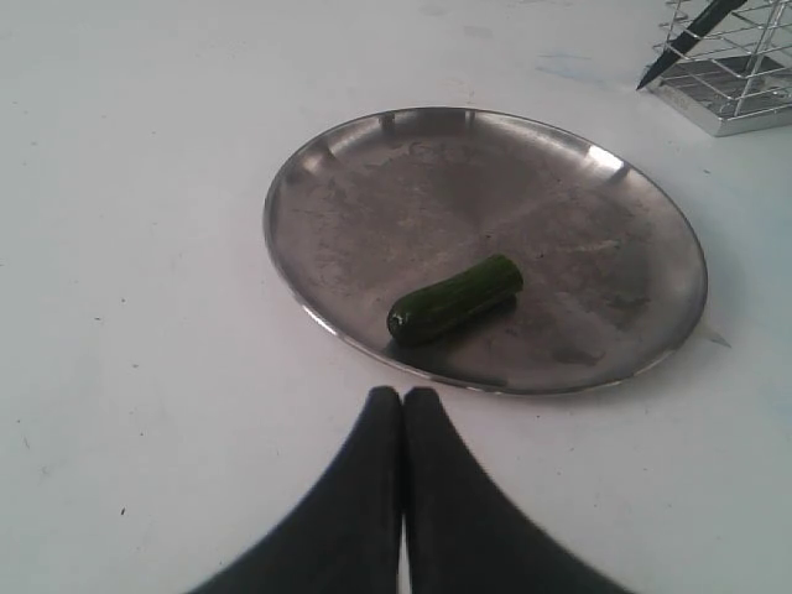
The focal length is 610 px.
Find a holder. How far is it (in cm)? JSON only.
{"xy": [730, 69], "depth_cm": 59.3}
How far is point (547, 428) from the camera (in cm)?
28.0
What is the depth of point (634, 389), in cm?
30.2
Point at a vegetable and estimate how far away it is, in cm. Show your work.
Position in the image: (453, 300)
Opposite edges: (444, 279), (465, 326)
Apparent size = sqrt((465 - 444)**2 + (326 - 279)**2) = 51 px
Actual size ~ 2.7 cm
Distance from the camera = focal length * actual size / apparent size = 610 * 2.7 / 51 = 32.3 cm
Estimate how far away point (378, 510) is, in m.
0.076
